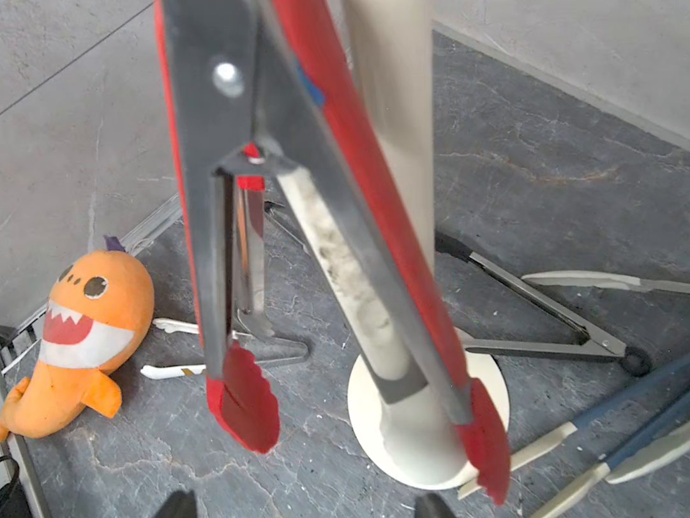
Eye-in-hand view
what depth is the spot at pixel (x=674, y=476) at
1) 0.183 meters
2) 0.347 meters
2) 0.347 meters
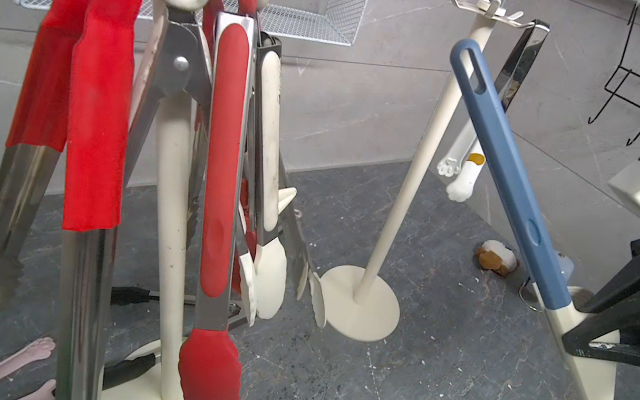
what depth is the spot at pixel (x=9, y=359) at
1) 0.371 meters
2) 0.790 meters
1) 0.371 meters
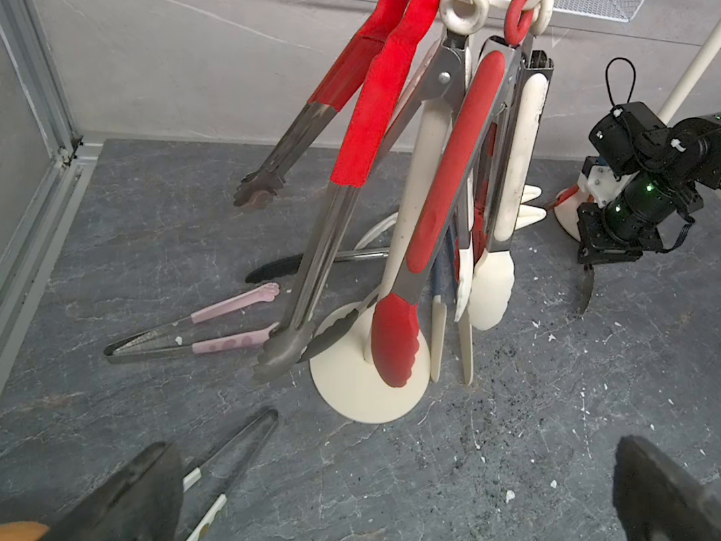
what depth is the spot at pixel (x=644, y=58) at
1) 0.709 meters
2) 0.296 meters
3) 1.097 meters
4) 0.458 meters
1) 0.709 meters
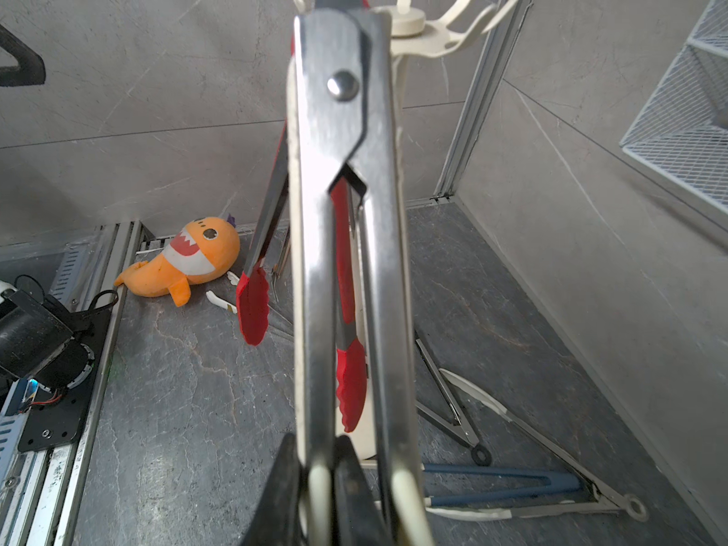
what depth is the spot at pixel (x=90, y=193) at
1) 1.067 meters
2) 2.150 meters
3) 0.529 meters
3) 0.529 meters
